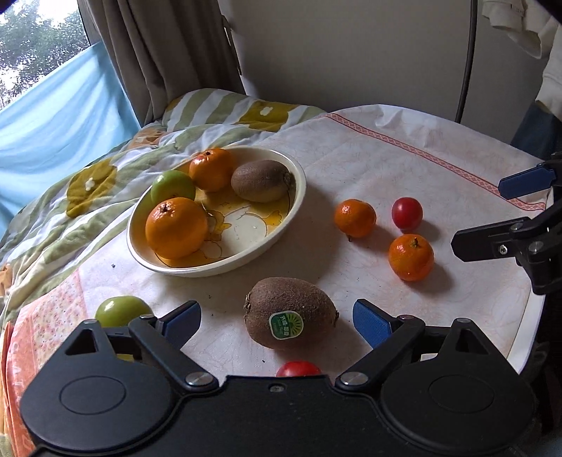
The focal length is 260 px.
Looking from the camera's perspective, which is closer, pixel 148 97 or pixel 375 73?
pixel 375 73

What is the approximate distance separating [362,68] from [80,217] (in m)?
1.097

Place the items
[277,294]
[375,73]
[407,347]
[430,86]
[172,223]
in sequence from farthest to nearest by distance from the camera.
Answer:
[375,73]
[430,86]
[172,223]
[277,294]
[407,347]

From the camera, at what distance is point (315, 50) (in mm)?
833

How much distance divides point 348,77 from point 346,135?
671mm

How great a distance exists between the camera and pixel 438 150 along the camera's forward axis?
0.307 metres

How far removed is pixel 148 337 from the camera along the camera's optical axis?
0.080m

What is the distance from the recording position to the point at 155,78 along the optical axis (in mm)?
920

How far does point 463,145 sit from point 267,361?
349 mm

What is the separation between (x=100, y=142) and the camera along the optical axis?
111.9 cm

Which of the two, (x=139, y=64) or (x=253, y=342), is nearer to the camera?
(x=253, y=342)

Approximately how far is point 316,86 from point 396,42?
0.439m

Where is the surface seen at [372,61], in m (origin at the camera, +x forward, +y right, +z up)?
(0.704, 0.332, 0.633)

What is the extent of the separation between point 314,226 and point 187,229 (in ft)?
0.396

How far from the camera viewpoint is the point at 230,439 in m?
0.042

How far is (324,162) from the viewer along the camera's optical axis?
329 mm

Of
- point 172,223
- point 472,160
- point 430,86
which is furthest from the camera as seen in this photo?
point 430,86

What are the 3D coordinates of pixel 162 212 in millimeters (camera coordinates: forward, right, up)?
(221, -103, 28)

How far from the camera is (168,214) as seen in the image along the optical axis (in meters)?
0.219

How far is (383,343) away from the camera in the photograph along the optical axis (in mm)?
79

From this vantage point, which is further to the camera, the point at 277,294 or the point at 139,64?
the point at 139,64

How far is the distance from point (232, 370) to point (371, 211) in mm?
176

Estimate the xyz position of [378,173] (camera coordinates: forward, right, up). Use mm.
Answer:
(297, 125, 87)
